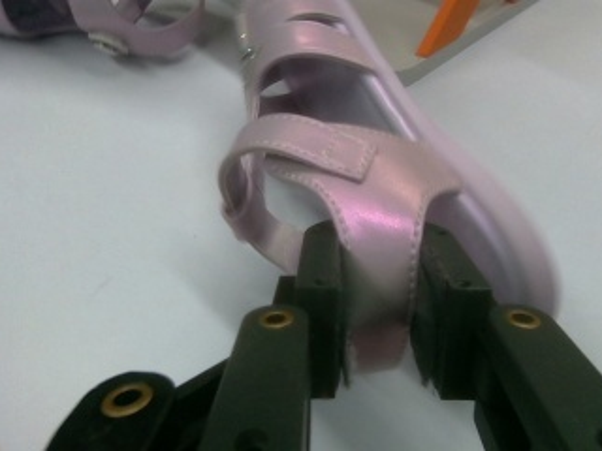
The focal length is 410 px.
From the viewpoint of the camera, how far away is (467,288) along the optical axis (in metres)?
0.071

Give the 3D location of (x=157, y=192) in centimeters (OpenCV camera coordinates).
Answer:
(-6.5, -1.5, 19.2)

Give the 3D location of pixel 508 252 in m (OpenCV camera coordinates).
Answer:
(0.059, 0.008, 0.111)

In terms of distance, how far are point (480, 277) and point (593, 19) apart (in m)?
0.329

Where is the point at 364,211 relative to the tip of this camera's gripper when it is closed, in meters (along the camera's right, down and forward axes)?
(-0.004, -0.012, -0.017)

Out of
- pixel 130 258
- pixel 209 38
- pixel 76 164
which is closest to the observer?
pixel 130 258

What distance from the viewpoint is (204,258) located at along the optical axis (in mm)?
172

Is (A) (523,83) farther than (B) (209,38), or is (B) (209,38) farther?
(B) (209,38)

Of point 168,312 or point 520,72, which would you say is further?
point 520,72

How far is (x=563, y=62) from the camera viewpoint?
256mm

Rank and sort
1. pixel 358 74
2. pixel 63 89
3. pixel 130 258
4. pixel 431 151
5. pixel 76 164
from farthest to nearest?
pixel 63 89 > pixel 76 164 > pixel 130 258 > pixel 358 74 > pixel 431 151

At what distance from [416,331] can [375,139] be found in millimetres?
52

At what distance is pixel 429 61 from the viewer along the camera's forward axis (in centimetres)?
23.9

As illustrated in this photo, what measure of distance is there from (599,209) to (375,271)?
0.161 m

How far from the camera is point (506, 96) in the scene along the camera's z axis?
0.769 ft

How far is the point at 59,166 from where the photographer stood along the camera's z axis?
0.660 ft

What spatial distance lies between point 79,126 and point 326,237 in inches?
7.05

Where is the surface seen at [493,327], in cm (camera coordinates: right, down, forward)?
(3.3, 1.7, 6.7)

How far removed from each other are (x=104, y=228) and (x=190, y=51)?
0.133 m

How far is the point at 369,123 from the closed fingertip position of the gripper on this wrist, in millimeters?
59

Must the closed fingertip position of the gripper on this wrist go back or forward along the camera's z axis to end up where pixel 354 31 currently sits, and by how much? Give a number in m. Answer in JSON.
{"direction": "forward", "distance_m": 0.047}

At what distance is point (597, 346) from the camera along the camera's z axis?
0.147 m

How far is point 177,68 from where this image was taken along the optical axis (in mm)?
247

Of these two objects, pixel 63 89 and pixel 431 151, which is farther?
pixel 63 89

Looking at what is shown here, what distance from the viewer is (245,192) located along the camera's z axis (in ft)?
0.466

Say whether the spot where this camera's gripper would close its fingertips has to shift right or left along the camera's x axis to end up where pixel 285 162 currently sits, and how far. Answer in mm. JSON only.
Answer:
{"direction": "left", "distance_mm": 22}

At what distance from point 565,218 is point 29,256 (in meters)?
0.234
